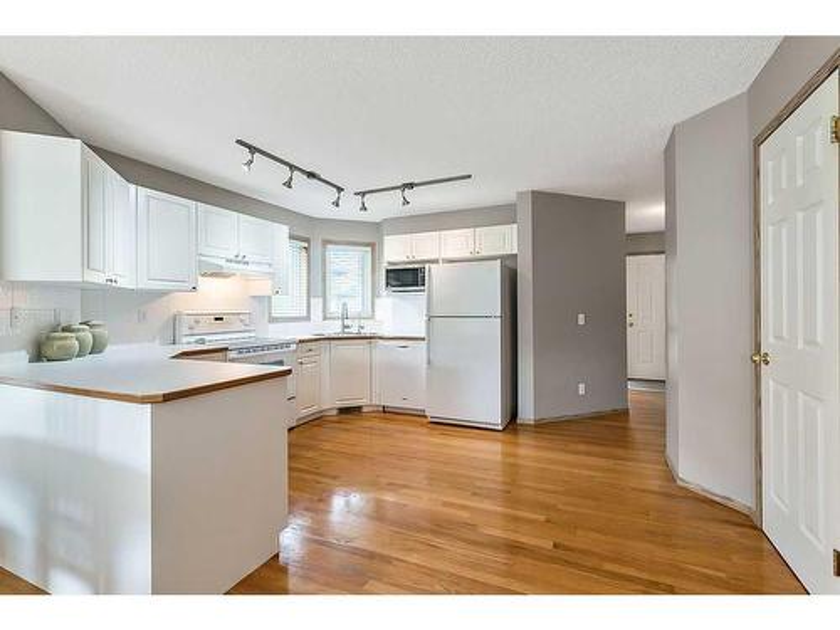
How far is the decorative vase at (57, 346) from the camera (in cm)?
230.1
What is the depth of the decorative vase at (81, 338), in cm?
248.0
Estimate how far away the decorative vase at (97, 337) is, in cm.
267.8
